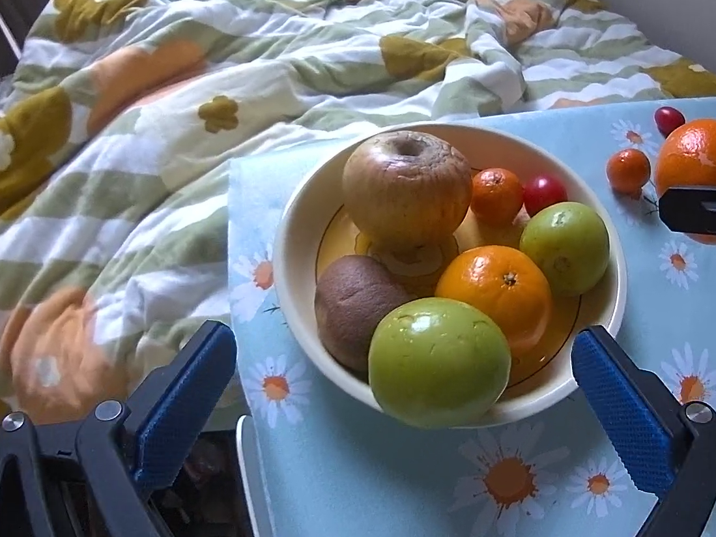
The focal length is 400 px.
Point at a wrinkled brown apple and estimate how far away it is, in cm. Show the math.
Location: (406, 181)
Edges: (343, 190), (471, 190)
Size in the image = 471 - 343 = 128 px
True size: about 6.9 cm
Depth = focal length * true size / size in the image = 400 * 6.9 / 128 = 21.6 cm
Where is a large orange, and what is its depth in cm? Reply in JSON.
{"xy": [493, 278], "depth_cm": 17.9}
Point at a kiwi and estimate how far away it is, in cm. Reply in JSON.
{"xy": [356, 290], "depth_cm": 18.6}
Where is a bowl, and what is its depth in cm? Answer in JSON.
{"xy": [316, 231], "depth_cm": 24.2}
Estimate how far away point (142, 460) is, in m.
0.055
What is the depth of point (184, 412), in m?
0.076
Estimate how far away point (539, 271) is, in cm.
19.1
